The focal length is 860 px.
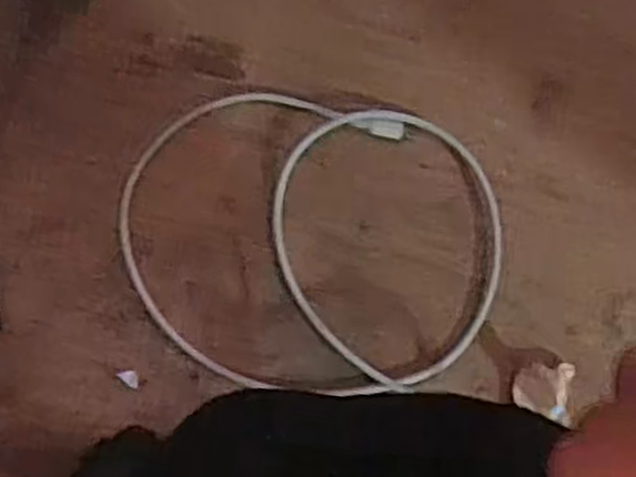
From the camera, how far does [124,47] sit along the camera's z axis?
1.573ft

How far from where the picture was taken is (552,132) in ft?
1.596

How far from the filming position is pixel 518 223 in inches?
18.64

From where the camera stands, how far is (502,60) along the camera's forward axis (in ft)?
1.596

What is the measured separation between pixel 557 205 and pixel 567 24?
0.107 metres

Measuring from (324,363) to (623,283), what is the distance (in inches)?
6.84

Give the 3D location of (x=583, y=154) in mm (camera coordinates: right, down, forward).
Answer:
(150, -47, 487)

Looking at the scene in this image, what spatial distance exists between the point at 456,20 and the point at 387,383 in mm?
207

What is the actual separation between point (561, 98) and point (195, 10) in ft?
0.701

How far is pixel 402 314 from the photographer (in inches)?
18.27

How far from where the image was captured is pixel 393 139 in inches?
18.71

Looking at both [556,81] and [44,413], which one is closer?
[44,413]

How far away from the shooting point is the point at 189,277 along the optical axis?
0.460 meters

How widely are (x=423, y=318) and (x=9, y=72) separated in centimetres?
26.1

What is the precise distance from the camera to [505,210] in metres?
0.473

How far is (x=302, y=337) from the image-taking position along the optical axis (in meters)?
0.457

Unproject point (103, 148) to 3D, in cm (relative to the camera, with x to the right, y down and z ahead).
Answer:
(-11.7, -4.9, 46.7)

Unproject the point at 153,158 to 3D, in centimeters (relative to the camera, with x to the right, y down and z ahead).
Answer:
(-9.0, -4.4, 47.0)

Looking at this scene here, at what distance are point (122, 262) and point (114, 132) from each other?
71 mm

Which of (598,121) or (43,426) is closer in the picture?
(43,426)
